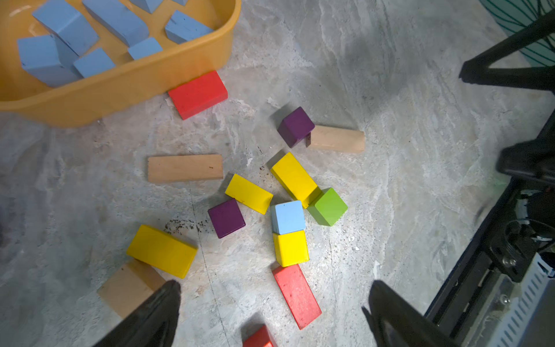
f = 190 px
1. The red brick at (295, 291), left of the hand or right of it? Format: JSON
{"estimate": "right"}
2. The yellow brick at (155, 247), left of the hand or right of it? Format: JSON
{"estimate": "left"}
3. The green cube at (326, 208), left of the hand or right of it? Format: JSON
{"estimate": "right"}
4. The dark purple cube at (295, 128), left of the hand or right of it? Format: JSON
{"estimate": "right"}
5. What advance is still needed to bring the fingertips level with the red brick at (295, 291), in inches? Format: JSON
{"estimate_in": 2.9}
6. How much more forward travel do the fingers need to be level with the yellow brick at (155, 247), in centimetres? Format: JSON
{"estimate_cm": 8.0}
